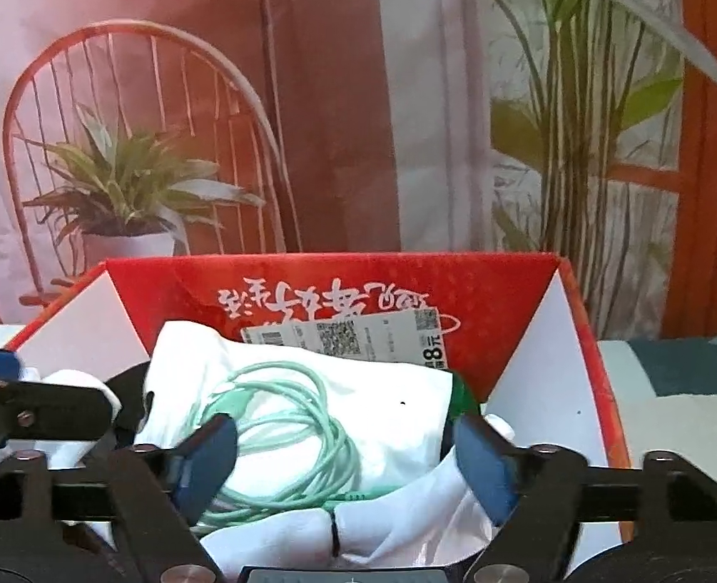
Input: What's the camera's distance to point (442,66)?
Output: Around 46.2 centimeters
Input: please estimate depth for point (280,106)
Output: Around 51.0 centimeters
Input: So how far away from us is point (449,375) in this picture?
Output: Around 28.5 centimeters
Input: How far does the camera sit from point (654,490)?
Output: Around 7.4 centimeters
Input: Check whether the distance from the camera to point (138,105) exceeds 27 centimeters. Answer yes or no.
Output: Yes
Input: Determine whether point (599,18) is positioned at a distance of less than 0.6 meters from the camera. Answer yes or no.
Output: Yes
